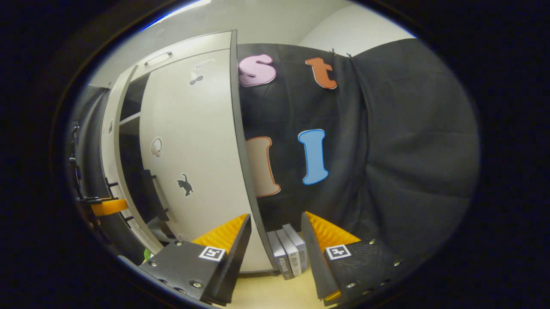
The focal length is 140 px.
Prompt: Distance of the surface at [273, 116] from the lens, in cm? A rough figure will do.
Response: 21 cm

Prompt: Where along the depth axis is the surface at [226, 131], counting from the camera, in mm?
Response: 93 mm

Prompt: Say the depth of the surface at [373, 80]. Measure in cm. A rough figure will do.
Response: 20 cm

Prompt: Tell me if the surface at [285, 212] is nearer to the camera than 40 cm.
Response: yes

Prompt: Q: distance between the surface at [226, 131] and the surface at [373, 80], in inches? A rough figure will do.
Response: 12 in

